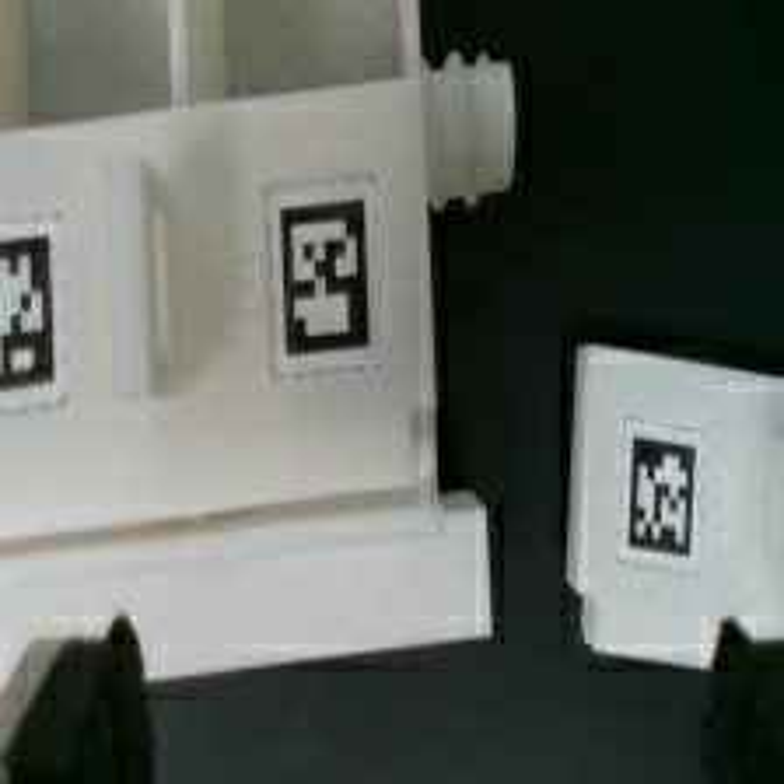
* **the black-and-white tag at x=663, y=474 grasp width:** 2.4 cm
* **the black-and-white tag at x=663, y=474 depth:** 17.5 cm
